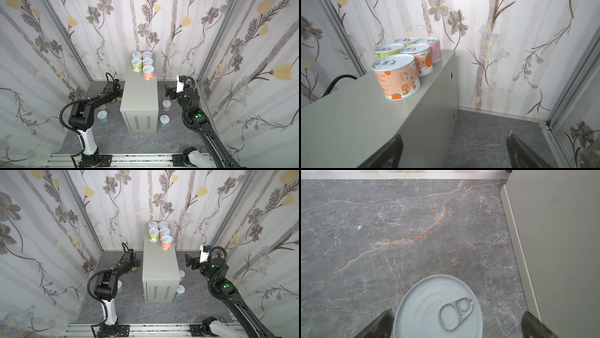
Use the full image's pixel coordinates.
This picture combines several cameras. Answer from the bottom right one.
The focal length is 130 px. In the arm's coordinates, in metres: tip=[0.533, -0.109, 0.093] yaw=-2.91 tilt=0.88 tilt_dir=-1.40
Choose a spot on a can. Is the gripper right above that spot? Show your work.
Can: pixel (419, 326)
Spot straight below the gripper: (453, 314)
Offset right in the picture ~ -0.029 m
Offset up in the picture ~ -0.009 m
Picture right, in the arm's axes = (cos(yaw), sin(yaw)) = (cos(-2.91), sin(-2.91)) = (-0.973, -0.230)
Picture up, in the arm's axes = (-sin(yaw), cos(yaw)) = (0.230, -0.973)
Move = offset right * picture right + offset up * picture up = -0.029 * (-0.973, -0.230) + (-0.009) * (0.230, -0.973) = (0.026, 0.015) m
Goal = tip + move = (0.533, -0.109) + (0.026, 0.015) = (0.559, -0.094) m
Distance to move = sqrt(0.026**2 + 0.015**2) = 0.030 m
Lined up (within 0.02 m)? 0.030 >= 0.02, so no
